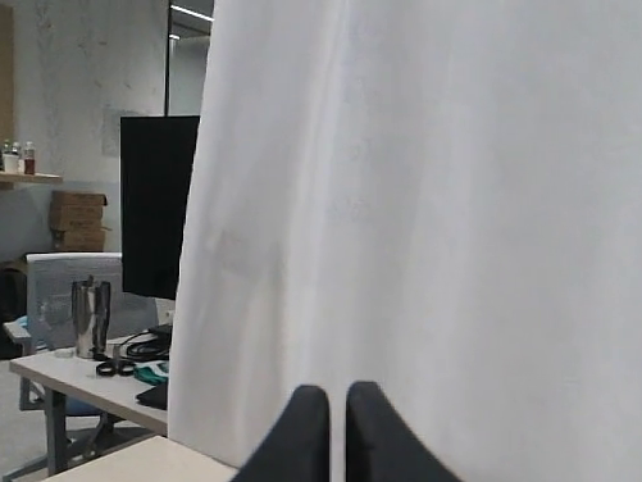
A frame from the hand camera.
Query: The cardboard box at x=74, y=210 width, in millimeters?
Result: 415 mm
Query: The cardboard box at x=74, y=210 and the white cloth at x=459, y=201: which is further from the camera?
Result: the cardboard box
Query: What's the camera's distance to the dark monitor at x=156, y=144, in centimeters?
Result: 134.8 cm
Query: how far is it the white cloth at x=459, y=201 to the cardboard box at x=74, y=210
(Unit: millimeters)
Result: 4940 mm
